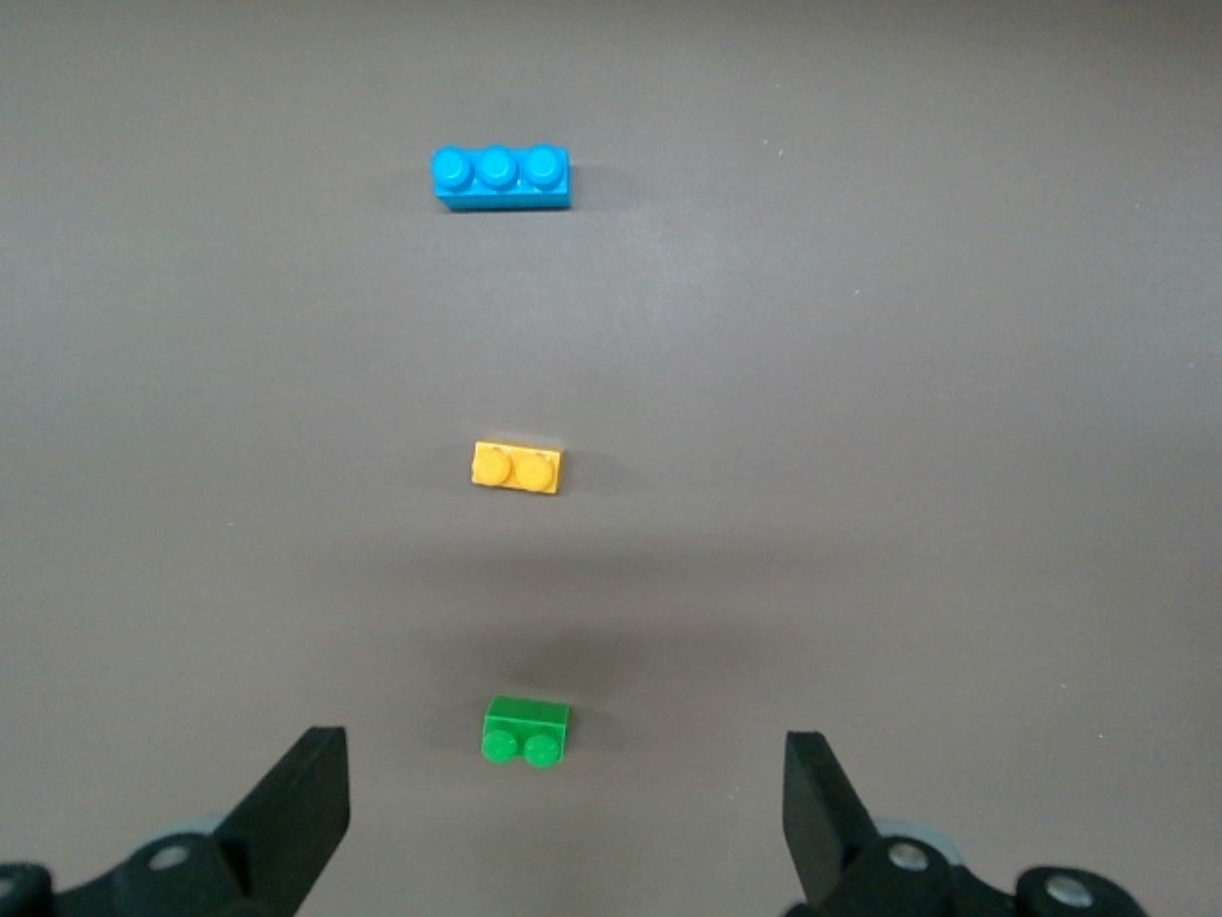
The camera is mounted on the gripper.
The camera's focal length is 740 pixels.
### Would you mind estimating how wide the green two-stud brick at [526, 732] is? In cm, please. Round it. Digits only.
6

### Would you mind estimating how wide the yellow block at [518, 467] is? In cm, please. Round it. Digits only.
3

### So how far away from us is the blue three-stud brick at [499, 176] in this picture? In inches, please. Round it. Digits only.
20

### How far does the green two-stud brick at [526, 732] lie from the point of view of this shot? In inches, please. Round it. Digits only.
22

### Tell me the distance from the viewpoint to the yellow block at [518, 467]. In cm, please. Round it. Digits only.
54

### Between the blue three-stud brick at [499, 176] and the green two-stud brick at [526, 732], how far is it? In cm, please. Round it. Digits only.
41

